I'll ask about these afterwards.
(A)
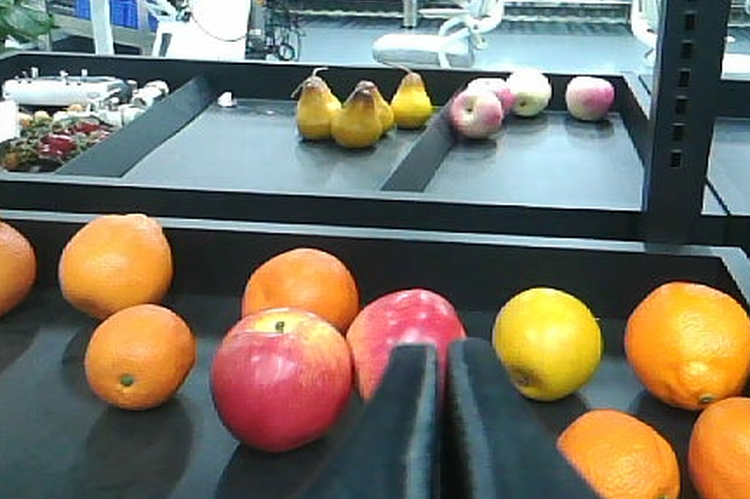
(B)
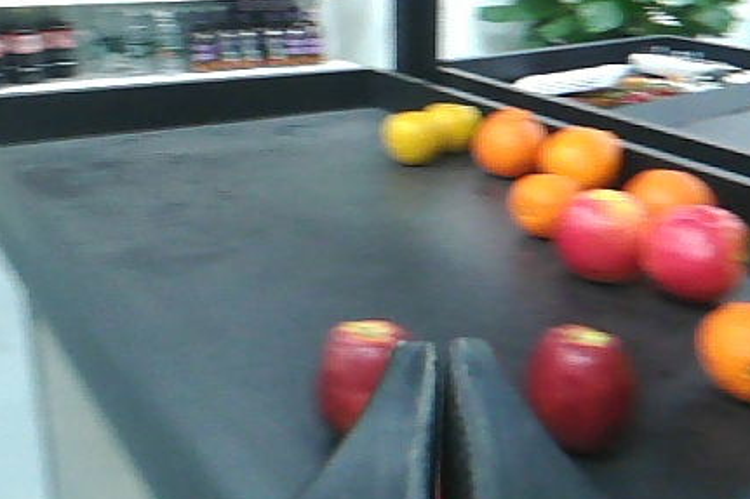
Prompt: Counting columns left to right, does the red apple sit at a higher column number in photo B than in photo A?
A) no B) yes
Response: B) yes

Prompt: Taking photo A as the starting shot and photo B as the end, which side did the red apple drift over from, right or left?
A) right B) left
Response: B) left

